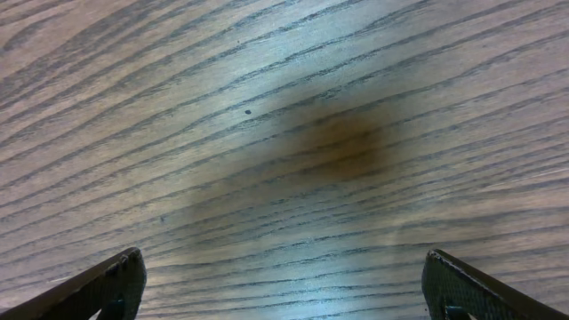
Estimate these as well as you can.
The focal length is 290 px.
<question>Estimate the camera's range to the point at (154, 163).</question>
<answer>13.2 cm</answer>
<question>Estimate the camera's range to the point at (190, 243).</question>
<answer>13.7 cm</answer>
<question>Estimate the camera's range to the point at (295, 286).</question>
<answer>13.5 cm</answer>
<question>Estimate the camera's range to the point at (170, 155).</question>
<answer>13.0 cm</answer>
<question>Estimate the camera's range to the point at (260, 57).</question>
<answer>11.7 cm</answer>
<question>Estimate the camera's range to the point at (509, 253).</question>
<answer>12.0 cm</answer>
